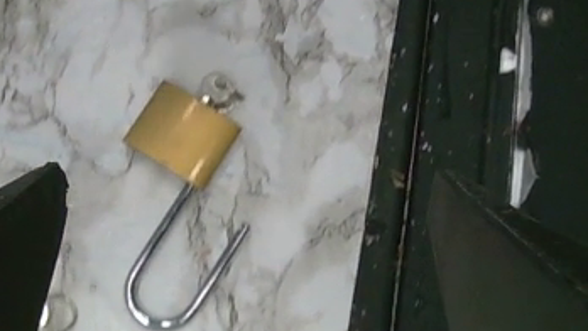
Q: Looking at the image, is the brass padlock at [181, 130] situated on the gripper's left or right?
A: left
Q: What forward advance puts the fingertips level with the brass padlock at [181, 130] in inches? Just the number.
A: 6.2
